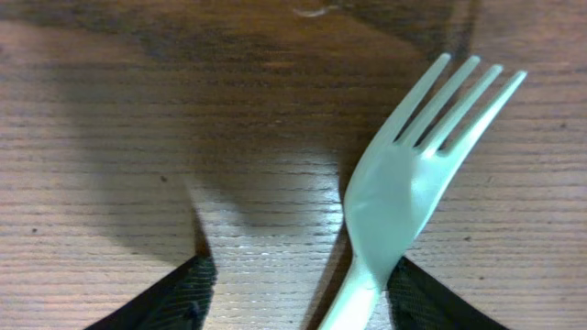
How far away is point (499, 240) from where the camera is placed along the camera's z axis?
97 mm

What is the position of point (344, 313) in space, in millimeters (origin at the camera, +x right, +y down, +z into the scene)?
(16, 48, 96)

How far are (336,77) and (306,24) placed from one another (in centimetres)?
1.3

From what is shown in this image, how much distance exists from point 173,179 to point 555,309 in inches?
5.90

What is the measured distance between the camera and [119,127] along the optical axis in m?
0.072

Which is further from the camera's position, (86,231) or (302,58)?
(86,231)

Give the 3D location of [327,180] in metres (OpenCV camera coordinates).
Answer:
(0.009, 0.004, 0.082)

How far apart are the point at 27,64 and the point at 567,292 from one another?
18.2 cm

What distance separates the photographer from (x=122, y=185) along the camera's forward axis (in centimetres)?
8.0

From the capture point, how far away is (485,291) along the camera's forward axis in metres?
0.109

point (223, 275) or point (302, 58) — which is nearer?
point (302, 58)

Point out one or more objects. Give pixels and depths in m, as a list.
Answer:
- fork [413, 174]: 0.078 m
- table [298, 286]: 0.102 m

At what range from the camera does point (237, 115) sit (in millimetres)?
71

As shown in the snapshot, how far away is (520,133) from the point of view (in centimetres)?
7.8

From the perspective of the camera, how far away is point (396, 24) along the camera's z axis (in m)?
0.063

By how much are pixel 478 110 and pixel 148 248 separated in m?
0.101

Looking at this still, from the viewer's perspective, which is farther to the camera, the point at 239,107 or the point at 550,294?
the point at 550,294

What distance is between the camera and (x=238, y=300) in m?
0.105
